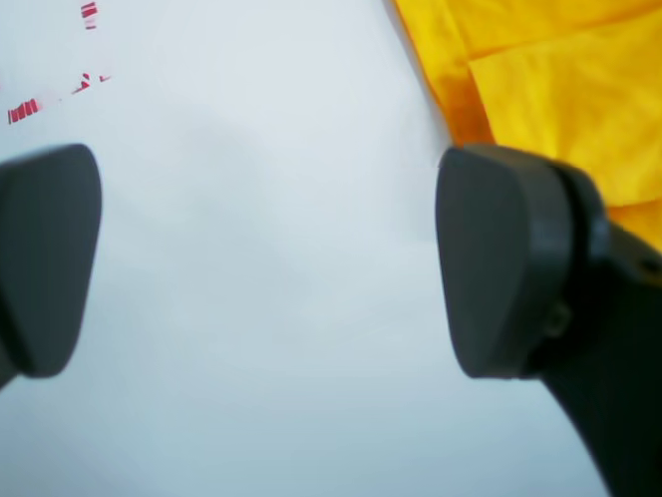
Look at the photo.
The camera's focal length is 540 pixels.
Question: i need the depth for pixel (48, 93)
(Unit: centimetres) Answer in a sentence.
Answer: The depth of pixel (48, 93) is 28.6 centimetres.

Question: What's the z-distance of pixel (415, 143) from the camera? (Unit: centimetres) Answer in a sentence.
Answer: In this image, the depth of pixel (415, 143) is roughly 24.0 centimetres.

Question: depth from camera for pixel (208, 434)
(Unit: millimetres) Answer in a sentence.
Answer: From the viewpoint of this photo, pixel (208, 434) is 276 millimetres away.

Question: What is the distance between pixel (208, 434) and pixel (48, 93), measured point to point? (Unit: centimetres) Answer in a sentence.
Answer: The distance of pixel (208, 434) from pixel (48, 93) is about 20.5 centimetres.

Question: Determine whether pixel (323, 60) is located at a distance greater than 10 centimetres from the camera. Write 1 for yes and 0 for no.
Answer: 1

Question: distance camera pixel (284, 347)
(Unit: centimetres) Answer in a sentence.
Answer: The z-distance from the camera to pixel (284, 347) is 26.2 centimetres.

